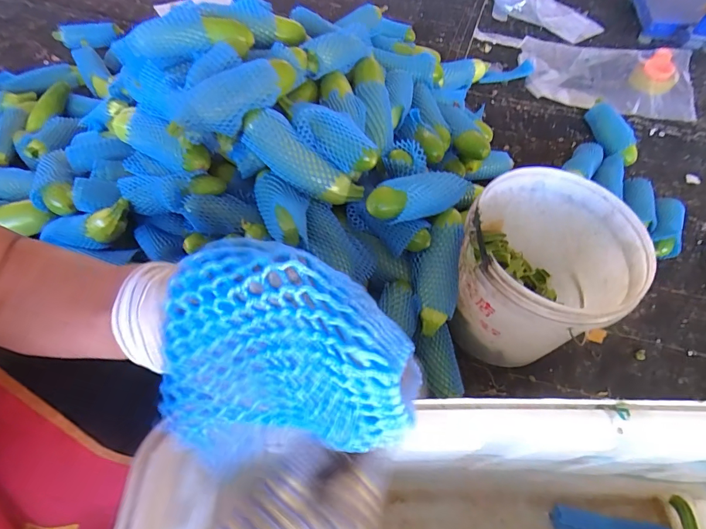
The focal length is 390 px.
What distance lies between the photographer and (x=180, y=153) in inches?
25.13

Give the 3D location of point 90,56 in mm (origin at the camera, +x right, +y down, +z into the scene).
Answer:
(-728, -578, 1075)

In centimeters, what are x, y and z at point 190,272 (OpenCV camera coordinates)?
(-7.0, 0.4, 16.6)

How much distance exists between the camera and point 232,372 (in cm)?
17.9

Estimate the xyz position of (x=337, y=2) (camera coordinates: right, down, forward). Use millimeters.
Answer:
(-59, -976, 1439)

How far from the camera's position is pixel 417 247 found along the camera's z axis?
62.7 cm

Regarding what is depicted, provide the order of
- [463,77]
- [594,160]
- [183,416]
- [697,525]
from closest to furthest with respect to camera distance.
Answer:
[183,416]
[697,525]
[594,160]
[463,77]

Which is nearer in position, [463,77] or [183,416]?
[183,416]

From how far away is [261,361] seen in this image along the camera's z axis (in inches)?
6.85

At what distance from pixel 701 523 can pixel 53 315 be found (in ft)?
2.63

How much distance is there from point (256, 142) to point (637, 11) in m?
1.56

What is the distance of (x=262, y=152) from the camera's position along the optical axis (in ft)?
1.97

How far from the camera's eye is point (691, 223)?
0.90 m

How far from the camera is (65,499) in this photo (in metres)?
0.33

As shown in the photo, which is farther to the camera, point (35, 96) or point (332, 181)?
point (35, 96)

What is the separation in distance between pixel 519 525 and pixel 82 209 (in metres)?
0.87

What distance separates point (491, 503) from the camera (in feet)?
1.90

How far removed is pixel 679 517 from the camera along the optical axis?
1.849 feet

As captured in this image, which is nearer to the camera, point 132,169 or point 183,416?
point 183,416

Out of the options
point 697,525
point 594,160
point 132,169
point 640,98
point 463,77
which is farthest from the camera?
point 640,98

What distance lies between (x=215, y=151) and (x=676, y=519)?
3.004 ft

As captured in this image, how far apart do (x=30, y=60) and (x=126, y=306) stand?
1471 mm

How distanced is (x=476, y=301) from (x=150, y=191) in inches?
21.54
